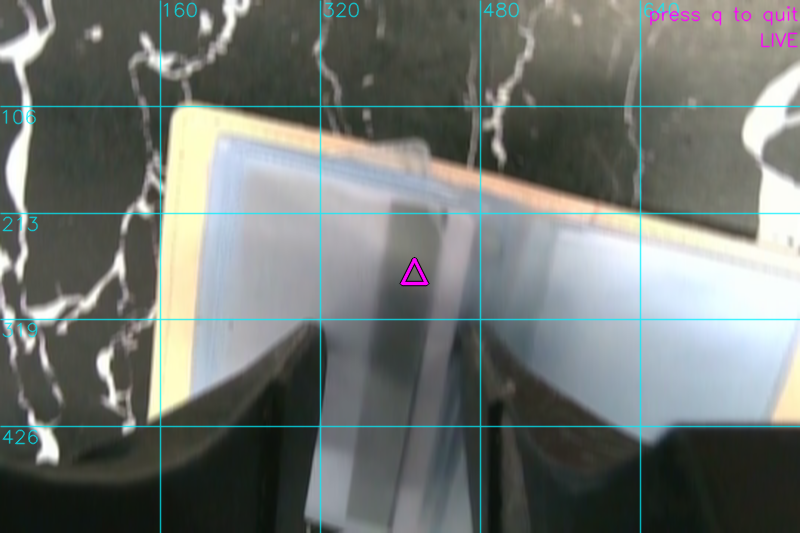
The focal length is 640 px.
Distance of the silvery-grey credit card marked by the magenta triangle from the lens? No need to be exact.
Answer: The silvery-grey credit card marked by the magenta triangle lies at roughly 15 centimeters from the camera.
